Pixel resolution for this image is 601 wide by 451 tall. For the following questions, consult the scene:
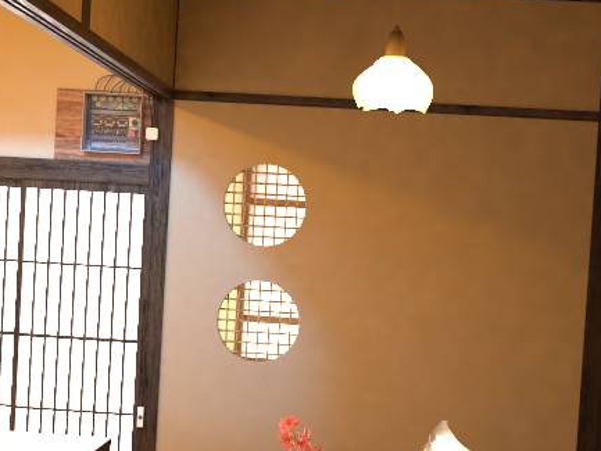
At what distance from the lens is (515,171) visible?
6206 millimetres

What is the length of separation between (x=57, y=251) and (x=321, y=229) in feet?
8.67

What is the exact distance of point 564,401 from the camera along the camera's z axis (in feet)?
20.3

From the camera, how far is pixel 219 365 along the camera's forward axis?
629 cm

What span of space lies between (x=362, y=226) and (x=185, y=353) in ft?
3.67

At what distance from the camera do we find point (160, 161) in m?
6.31

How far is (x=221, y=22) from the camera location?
631 cm

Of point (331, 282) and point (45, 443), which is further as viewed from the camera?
point (331, 282)

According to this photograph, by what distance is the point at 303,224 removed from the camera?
6.27 meters

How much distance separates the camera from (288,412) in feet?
20.6

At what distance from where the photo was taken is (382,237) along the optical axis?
624 cm

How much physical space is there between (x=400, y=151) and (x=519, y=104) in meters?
0.64

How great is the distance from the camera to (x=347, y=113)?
6263mm

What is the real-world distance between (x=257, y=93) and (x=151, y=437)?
1846 mm

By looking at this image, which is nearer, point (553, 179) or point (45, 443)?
point (45, 443)

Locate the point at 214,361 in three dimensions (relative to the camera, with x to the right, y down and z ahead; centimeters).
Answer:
(-44, 70, 629)

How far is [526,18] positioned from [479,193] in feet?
2.96

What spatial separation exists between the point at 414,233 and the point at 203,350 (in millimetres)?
1232

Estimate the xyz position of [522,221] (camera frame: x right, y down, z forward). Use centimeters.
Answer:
(112, -2, 620)

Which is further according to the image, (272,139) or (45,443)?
(272,139)

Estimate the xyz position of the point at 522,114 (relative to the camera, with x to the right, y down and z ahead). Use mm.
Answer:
(1113, -554, 6197)
